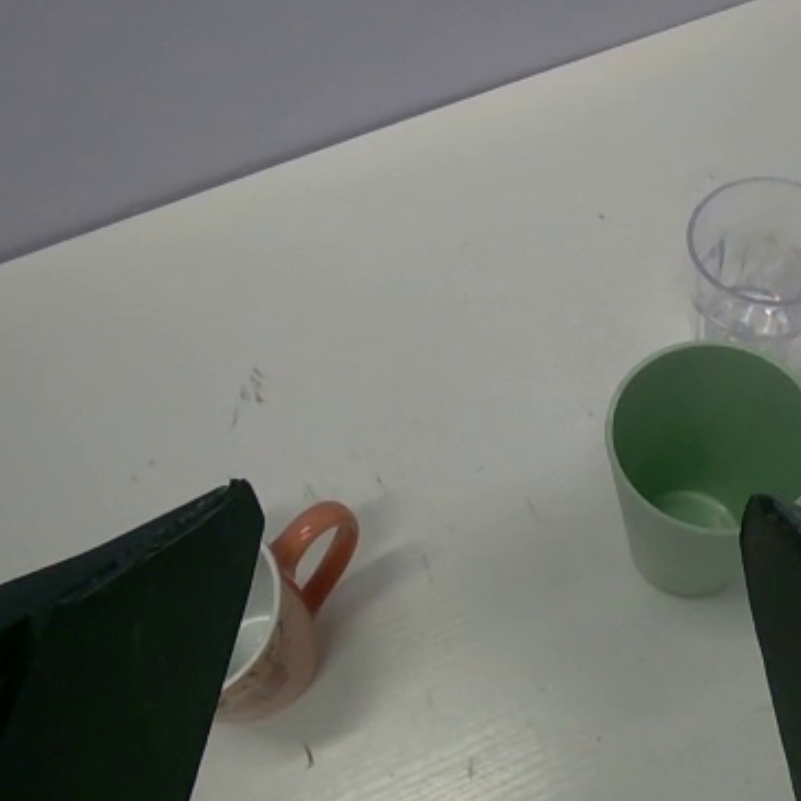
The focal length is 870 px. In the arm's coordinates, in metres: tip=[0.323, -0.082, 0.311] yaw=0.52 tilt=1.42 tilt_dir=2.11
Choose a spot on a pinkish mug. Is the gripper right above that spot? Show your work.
Pinkish mug: pixel (287, 616)
Where the gripper would land: (563, 769)
Offset right in the picture ≈ -0.113 m
Offset up in the picture ≈ 0.048 m
Picture right, in the arm's axes = (cos(yaw), sin(yaw)) = (cos(0.52), sin(0.52)) = (0.868, 0.497)
Picture up, in the arm's axes = (-sin(yaw), cos(yaw)) = (-0.497, 0.868)
Move = offset right × picture right + offset up × picture up = -0.113 × (0.868, 0.497) + 0.048 × (-0.497, 0.868) = (-0.122, -0.014) m
Goal = tip + move = (0.323, -0.082) + (-0.122, -0.014) = (0.201, -0.096) m
Length of the move = √((-0.122)² + (-0.014)²) = 0.123 m
Lined up (within 0.02 m)? 0.123 ≥ 0.02, so no
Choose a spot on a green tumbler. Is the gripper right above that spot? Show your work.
Green tumbler: pixel (711, 462)
Where the gripper would land: (563, 769)
Offset right in the picture ≈ 0.077 m
Offset up in the picture ≈ 0.140 m
Picture right, in the arm's axes = (cos(yaw), sin(yaw)) = (cos(0.52), sin(0.52)) = (0.868, 0.497)
Picture up, in the arm's axes = (-sin(yaw), cos(yaw)) = (-0.497, 0.868)
Move = offset right × picture right + offset up × picture up = 0.077 × (0.868, 0.497) + 0.140 × (-0.497, 0.868) = (-0.003, 0.160) m
Goal = tip + move = (0.323, -0.082) + (-0.003, 0.160) = (0.320, 0.078) m
Length of the move = √((-0.003)² + 0.160²) = 0.160 m
Lined up (within 0.02 m)? 0.160 ≥ 0.02, so no
